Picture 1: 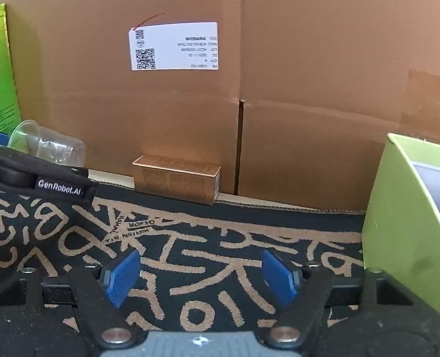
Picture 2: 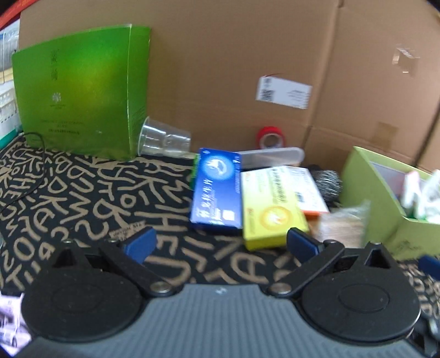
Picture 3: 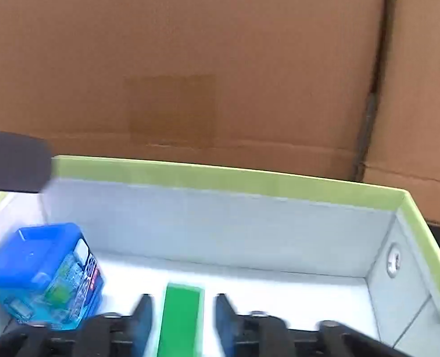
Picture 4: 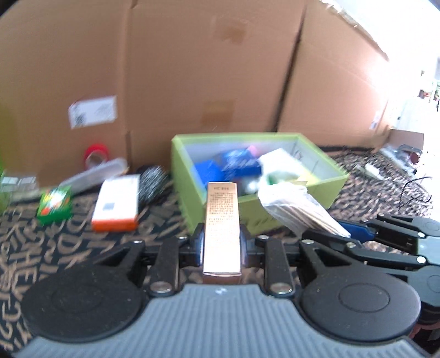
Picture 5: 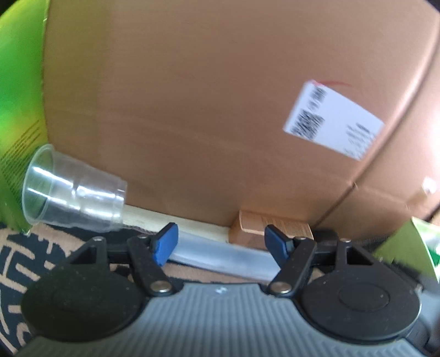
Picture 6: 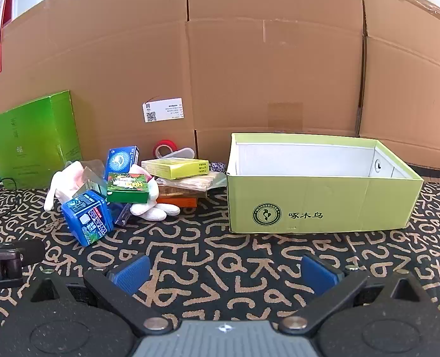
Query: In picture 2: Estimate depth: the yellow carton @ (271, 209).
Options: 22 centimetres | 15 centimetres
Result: 22 centimetres
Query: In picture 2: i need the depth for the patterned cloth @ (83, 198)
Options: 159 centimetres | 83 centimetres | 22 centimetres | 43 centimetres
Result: 22 centimetres
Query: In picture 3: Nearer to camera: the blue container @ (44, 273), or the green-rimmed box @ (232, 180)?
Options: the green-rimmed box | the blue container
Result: the blue container
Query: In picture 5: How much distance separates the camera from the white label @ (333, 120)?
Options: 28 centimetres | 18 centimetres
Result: 18 centimetres
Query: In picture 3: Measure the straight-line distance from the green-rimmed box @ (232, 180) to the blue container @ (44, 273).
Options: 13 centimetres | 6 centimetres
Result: 13 centimetres
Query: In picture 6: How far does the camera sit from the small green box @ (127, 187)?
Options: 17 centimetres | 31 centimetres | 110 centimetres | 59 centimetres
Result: 31 centimetres
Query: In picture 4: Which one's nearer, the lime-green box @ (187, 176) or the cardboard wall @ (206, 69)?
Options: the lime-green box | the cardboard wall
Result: the lime-green box
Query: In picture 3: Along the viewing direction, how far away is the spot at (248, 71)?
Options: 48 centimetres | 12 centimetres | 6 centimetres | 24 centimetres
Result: 24 centimetres
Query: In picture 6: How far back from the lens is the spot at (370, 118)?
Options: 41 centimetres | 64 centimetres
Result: 41 centimetres
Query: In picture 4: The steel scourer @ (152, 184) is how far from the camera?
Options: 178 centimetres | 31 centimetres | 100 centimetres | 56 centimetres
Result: 31 centimetres
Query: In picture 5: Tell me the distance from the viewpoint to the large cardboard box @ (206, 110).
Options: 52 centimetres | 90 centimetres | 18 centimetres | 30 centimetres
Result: 18 centimetres
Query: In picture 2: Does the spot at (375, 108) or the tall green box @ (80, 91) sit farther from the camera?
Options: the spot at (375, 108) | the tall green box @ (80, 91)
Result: the spot at (375, 108)
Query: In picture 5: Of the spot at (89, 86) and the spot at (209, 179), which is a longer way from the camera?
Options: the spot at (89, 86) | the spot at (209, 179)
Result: the spot at (209, 179)
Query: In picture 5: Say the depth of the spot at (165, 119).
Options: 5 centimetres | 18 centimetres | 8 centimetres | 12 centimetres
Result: 18 centimetres
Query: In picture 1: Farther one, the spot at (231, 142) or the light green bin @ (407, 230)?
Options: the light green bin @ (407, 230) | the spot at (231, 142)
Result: the spot at (231, 142)
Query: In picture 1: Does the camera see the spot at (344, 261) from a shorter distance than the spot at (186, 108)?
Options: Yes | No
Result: Yes
